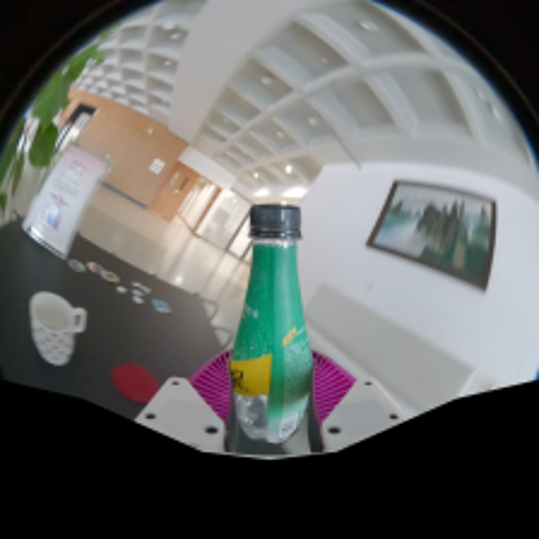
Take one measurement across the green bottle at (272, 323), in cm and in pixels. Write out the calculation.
Real size ≈ 3.4 cm
Endpoints: (241, 323), (304, 323)
Apparent size = 304 − 241 = 63 px
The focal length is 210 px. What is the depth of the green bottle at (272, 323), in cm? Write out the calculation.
Depth = focal length × real size / apparent size = 210 × 3.4 / 63 = 11.3 cm
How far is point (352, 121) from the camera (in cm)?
245.4
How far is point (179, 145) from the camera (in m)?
5.390
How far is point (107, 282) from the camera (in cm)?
48.4
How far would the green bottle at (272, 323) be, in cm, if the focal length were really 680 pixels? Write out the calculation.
Depth = focal length × real size / apparent size = 680 × 3.4 / 63 = 36.7 cm
